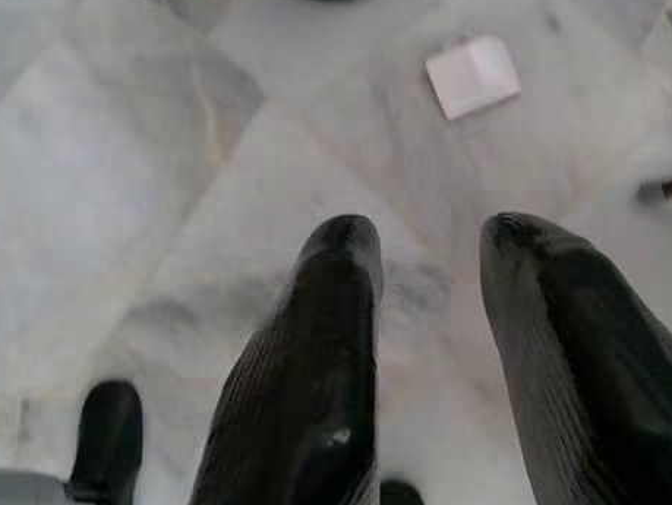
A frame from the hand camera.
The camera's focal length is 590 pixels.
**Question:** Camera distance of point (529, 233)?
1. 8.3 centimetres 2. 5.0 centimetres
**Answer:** 1

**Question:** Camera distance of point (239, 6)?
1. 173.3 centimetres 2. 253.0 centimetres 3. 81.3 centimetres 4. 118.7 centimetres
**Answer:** 3

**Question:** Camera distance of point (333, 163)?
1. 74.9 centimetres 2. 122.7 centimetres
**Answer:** 1

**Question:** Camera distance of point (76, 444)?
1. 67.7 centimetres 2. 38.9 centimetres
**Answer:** 1

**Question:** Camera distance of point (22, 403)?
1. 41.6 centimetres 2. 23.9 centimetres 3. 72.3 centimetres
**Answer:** 3

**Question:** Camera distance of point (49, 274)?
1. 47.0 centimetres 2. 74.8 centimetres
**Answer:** 2

